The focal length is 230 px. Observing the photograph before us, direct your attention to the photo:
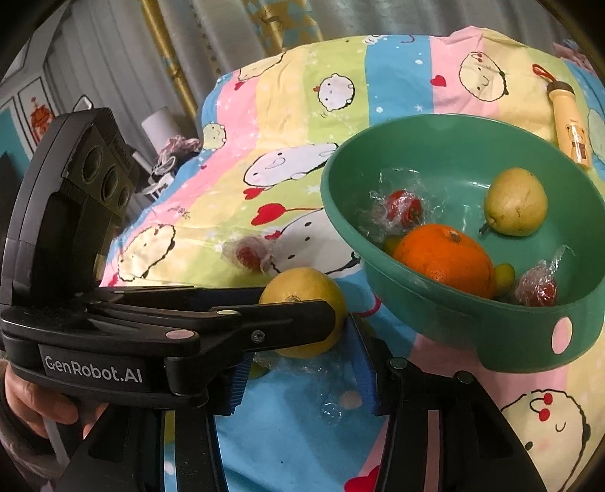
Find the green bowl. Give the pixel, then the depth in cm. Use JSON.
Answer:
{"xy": [453, 136], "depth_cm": 16.4}

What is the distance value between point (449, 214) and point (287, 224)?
0.526 feet

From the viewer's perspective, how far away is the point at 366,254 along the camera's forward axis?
0.09 metres

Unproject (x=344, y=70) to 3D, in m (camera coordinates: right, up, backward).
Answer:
(0.080, 0.344, -0.320)

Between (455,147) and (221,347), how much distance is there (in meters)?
0.24

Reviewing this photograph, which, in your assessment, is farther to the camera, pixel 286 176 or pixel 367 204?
pixel 286 176

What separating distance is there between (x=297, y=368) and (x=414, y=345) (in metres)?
0.07

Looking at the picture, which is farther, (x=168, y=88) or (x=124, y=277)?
(x=168, y=88)

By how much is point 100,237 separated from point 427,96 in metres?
0.45

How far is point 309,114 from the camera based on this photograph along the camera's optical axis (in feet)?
1.32

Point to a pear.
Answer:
(516, 202)

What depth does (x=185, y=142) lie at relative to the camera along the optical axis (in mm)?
668

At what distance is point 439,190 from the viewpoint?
187mm

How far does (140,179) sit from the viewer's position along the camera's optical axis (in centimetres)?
106.4

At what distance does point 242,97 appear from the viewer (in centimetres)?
43.7

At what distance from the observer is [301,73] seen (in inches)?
14.07

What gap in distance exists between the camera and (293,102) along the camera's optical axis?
15.71 inches

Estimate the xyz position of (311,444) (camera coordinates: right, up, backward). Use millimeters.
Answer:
(6, -103, -100)

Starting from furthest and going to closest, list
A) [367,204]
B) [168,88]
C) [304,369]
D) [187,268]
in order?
[168,88]
[187,268]
[367,204]
[304,369]
